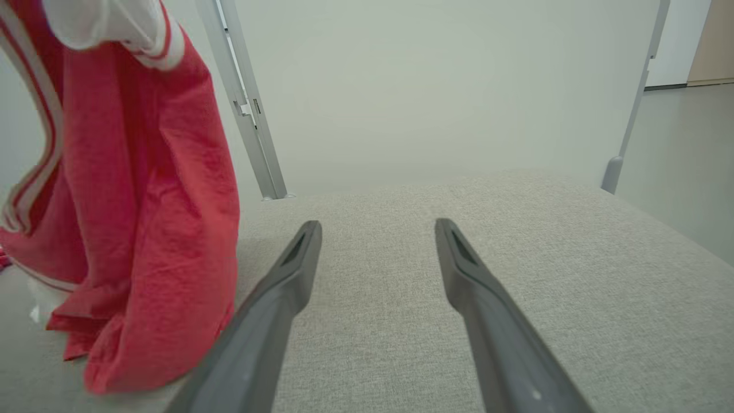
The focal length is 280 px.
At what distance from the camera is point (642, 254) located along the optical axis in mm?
276

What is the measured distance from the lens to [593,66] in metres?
0.669

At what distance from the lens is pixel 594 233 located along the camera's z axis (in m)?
0.313

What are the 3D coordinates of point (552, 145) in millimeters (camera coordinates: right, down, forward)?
(517, -169, 767)

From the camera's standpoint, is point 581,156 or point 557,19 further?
point 581,156

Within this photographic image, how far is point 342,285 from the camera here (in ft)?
0.911

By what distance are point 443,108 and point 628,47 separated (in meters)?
0.468

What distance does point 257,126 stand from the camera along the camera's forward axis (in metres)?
0.721

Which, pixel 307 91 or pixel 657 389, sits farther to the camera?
pixel 307 91

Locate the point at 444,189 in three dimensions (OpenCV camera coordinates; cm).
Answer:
(12.5, -2.8, 44.4)

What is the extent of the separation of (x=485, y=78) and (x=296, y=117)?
47.4 cm

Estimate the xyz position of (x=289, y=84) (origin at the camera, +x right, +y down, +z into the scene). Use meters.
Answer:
(-0.180, -0.295, 0.674)

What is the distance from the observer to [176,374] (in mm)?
206

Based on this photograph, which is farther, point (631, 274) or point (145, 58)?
point (631, 274)

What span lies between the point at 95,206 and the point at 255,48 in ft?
1.895

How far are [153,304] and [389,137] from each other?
0.642 metres

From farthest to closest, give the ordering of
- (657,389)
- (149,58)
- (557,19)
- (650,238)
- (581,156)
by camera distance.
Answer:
(581,156) → (557,19) → (650,238) → (657,389) → (149,58)

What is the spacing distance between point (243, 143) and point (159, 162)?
23.16 inches

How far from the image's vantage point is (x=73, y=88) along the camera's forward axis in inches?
6.09

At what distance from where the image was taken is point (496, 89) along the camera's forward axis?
0.690 m

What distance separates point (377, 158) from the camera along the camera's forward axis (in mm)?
770

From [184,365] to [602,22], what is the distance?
971 millimetres

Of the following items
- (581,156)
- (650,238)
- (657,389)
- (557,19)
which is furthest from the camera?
(581,156)
